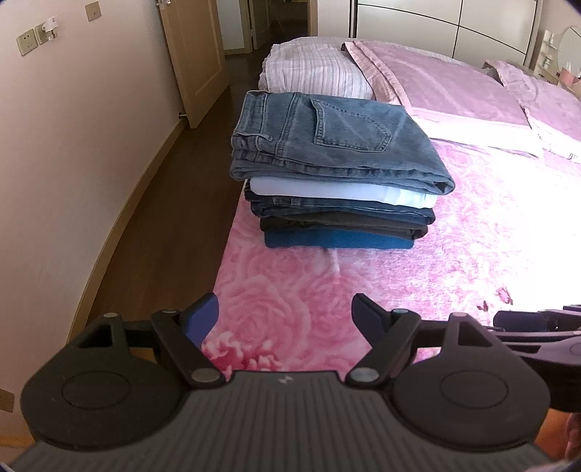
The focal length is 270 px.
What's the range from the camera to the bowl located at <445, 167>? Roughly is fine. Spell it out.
not in this picture
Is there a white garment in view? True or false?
true
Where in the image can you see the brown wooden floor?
<170, 203>
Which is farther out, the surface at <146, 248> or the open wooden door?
the open wooden door
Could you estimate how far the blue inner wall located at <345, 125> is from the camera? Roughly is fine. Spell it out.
can't see any blue inner wall
